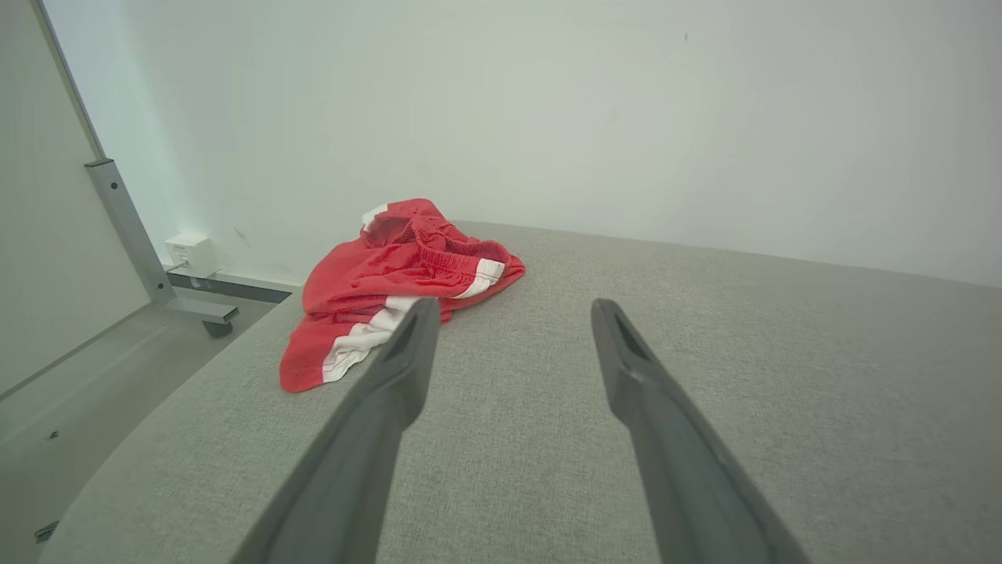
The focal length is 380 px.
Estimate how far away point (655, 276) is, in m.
0.383
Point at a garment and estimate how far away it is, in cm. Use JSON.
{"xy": [412, 259], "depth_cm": 35.9}
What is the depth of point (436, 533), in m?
0.191
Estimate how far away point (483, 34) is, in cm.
56.8
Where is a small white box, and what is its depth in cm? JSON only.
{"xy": [189, 247], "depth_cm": 84.6}
